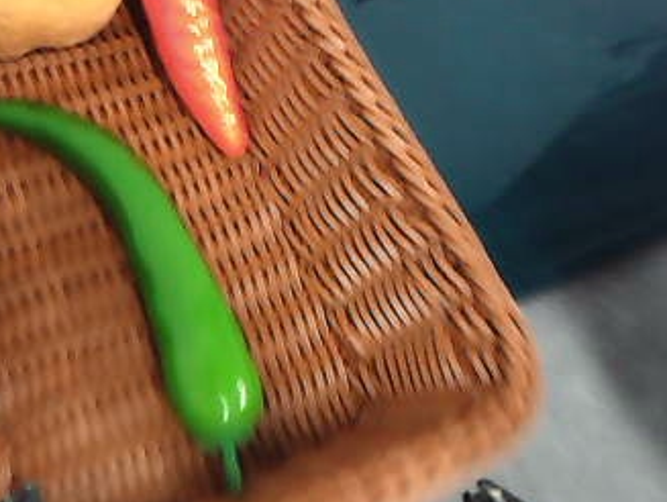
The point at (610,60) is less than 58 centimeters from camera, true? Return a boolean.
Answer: true
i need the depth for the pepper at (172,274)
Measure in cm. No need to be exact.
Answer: From the lens, the pepper at (172,274) is about 30 centimeters away.
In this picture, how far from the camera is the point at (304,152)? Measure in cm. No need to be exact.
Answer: The distance between the lens and the point at (304,152) is 35 centimeters.
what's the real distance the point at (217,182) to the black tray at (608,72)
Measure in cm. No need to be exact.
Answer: The real-world distance between the point at (217,182) and the black tray at (608,72) is approximately 20 centimeters.
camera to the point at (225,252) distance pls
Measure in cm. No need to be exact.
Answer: In camera coordinates, the point at (225,252) has a depth of 35 centimeters.
